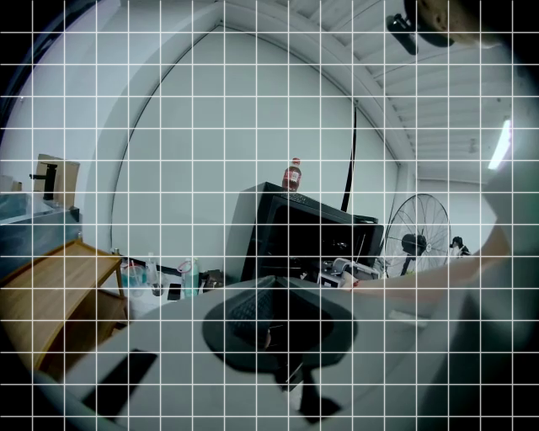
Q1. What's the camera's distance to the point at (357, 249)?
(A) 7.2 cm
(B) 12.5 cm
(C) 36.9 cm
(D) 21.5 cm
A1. C

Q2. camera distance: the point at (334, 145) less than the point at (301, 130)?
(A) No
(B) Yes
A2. A

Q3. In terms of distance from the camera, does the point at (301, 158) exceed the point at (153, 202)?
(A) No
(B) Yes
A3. B

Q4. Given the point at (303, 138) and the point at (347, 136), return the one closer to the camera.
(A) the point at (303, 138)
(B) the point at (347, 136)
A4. A

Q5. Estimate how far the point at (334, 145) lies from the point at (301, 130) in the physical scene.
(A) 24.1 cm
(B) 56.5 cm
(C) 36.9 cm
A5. C

